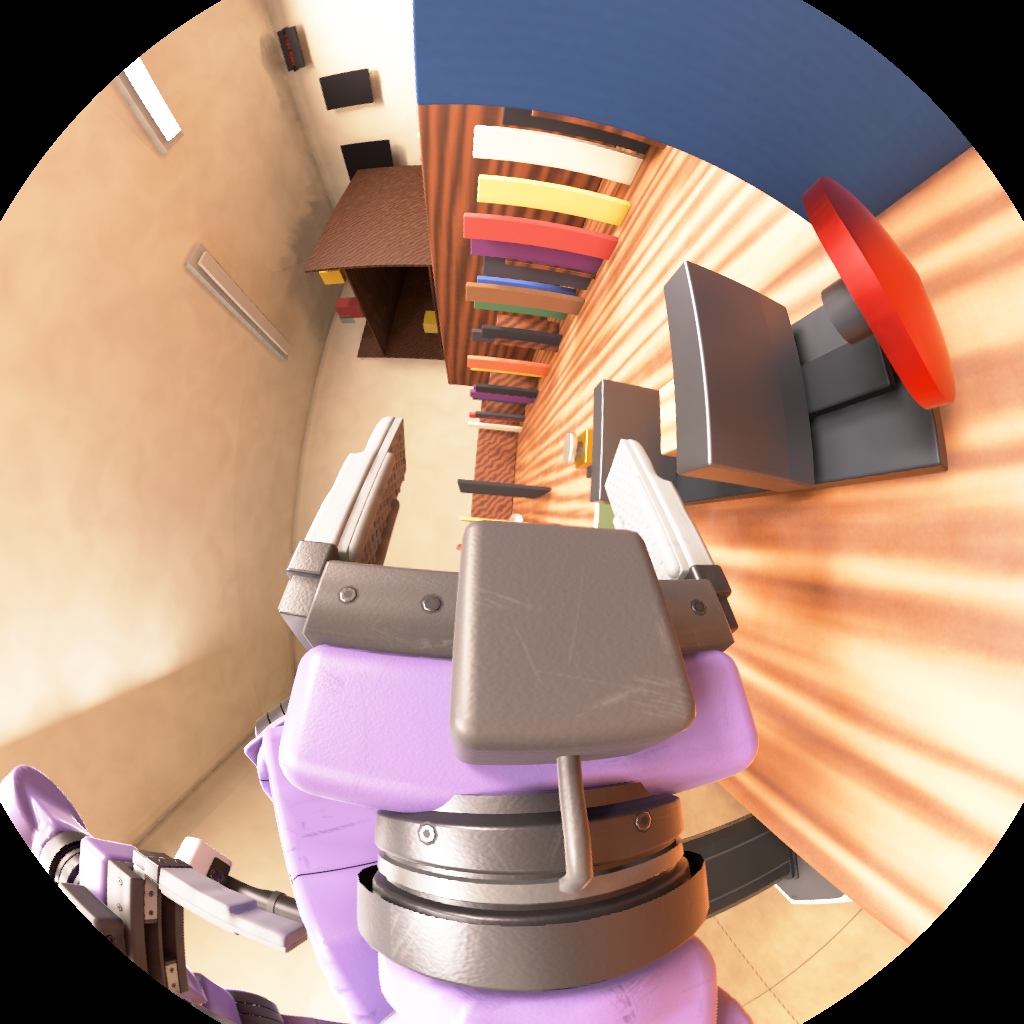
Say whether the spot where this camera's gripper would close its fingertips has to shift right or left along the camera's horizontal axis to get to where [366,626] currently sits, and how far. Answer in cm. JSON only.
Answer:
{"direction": "left", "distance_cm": 2.8}

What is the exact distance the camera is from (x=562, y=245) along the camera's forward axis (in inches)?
23.48

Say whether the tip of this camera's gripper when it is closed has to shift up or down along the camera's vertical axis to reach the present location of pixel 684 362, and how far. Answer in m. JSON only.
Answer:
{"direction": "up", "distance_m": 0.057}

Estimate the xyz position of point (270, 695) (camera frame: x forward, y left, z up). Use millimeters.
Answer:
(2714, 2484, -1887)

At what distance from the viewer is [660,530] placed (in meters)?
0.110

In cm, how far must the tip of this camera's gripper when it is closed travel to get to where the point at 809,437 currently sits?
18.3

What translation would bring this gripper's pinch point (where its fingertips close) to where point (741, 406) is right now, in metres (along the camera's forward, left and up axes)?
(-0.003, -0.120, 0.029)

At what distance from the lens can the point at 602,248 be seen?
58.8 centimetres

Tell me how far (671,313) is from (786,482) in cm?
12.2

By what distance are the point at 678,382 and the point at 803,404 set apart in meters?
0.088

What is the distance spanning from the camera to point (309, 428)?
3.482 metres

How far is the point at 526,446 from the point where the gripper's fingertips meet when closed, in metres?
1.629

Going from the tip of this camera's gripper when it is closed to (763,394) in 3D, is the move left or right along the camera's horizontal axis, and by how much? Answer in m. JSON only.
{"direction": "right", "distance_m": 0.141}

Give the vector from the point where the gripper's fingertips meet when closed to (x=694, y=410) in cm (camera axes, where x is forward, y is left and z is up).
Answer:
(0.6, -9.5, 2.6)

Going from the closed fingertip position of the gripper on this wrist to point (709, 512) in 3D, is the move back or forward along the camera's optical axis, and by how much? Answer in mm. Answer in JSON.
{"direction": "forward", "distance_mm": 164}

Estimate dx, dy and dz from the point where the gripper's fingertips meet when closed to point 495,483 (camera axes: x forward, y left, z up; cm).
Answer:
(91.8, 5.0, 6.0)

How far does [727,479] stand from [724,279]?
5.01 inches

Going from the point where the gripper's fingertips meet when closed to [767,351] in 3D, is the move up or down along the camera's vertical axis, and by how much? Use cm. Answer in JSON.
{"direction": "up", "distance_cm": 7.0}

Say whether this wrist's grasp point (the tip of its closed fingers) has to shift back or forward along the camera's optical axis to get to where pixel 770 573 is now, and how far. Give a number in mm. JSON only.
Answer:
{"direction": "forward", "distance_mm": 71}

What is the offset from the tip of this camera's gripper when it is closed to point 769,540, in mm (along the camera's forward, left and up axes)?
(76, -207, -49)
